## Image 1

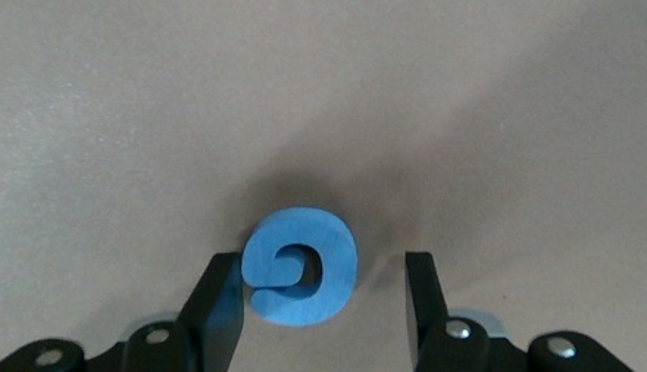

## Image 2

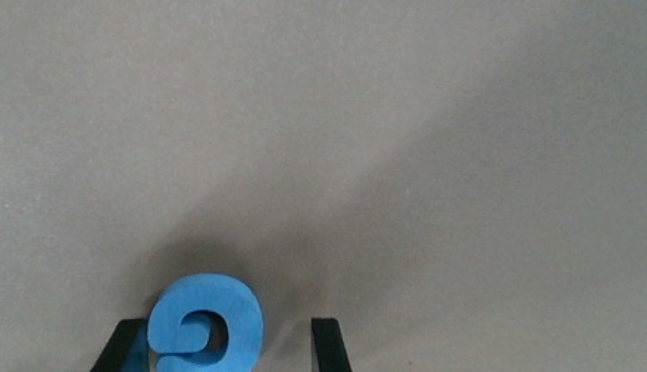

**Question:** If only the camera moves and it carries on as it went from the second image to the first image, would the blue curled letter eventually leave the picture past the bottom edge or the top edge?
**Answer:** the top edge

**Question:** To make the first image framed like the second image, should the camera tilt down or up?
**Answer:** up

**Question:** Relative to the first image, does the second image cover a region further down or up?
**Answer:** up

